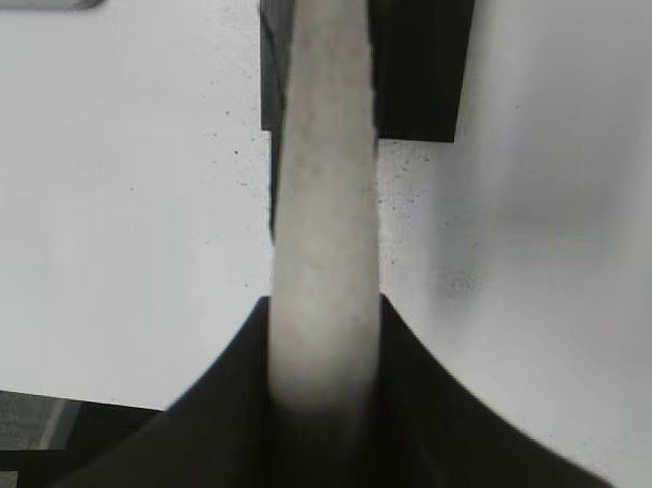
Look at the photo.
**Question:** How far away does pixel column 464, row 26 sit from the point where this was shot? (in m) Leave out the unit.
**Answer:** 0.189

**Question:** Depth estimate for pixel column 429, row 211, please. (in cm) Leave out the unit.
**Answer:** 22.6

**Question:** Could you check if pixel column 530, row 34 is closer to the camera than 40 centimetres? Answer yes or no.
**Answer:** yes

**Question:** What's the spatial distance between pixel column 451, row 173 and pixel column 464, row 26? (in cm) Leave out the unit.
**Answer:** 5.7

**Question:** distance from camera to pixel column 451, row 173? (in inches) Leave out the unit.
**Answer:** 8.6

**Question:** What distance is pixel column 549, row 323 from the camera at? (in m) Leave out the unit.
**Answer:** 0.242

